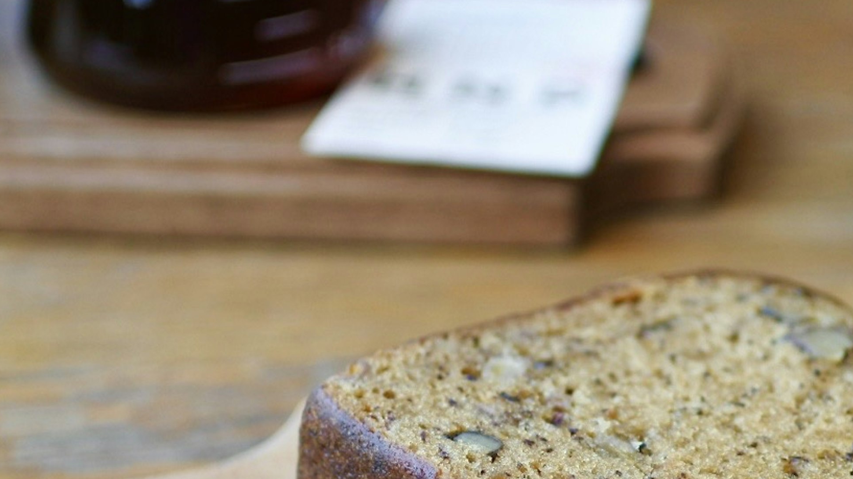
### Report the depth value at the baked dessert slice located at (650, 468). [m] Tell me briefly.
The camera is 0.330 m from the baked dessert slice located at (650, 468).

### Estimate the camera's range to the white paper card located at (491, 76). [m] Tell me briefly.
Its depth is about 0.475 m.

